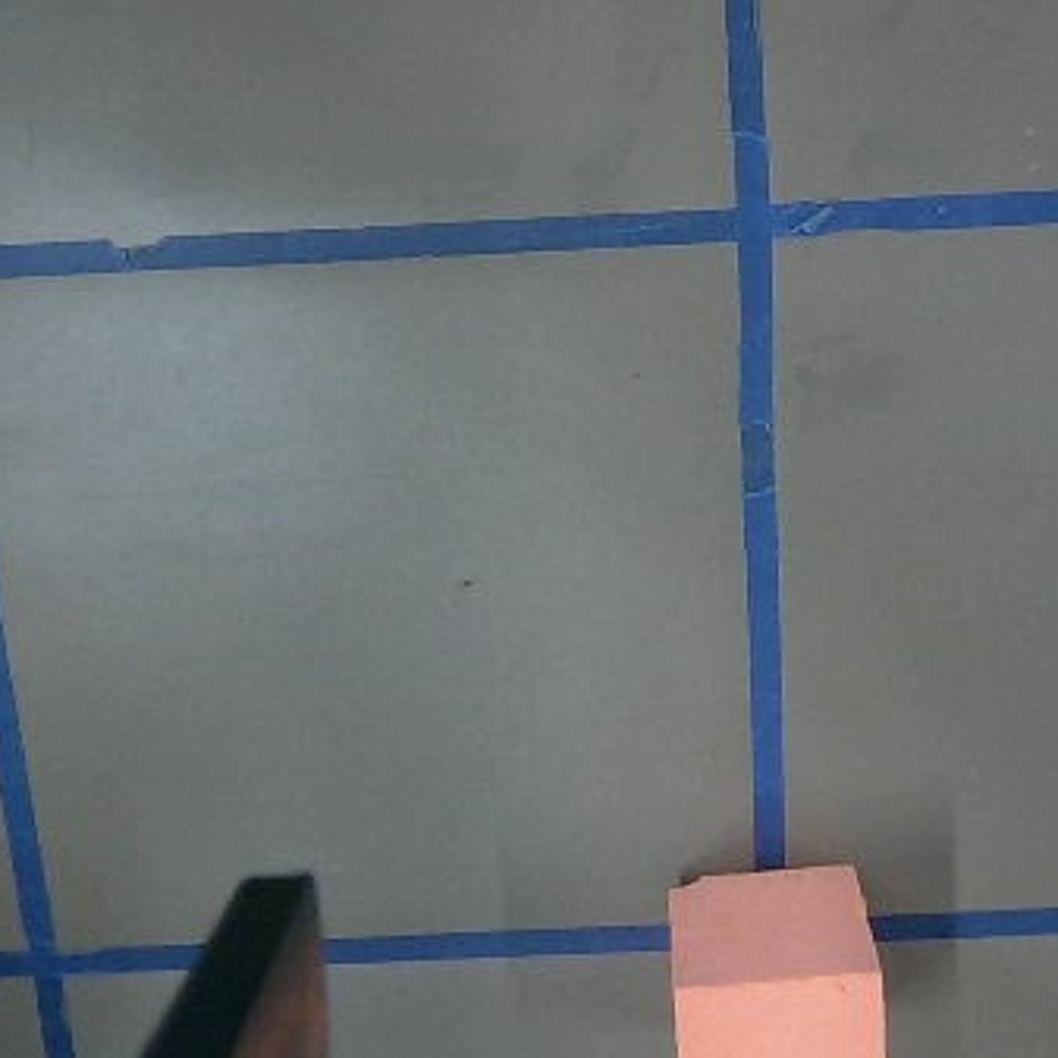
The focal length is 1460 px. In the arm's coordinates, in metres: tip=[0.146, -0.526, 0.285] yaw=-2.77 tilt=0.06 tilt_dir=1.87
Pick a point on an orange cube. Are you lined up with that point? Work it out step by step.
Orange cube: at (770, 952)
Going straight down, the gripper lands at: (691, 396)
Gap right in the picture ≈ 0.019 m
Gap up in the picture ≈ -0.165 m
Picture right, in the arm's axes = (cos(yaw), sin(yaw)) = (cos(-2.77), sin(-2.77)) = (-0.932, -0.363)
Picture up, in the arm's axes = (-sin(yaw), cos(yaw)) = (0.363, -0.932)
Move = gap right × picture right + gap up × picture up = 0.019 × (-0.932, -0.363) + (-0.165) × (0.363, -0.932) = (-0.078, 0.147) m
Target = tip + move = (0.146, -0.526) + (-0.078, 0.147) = (0.068, -0.379) m
Distance to move = √((-0.078)² + 0.147²) = 0.166 m
Lined up (within 0.02 m)? 0.166 ≥ 0.02, so no
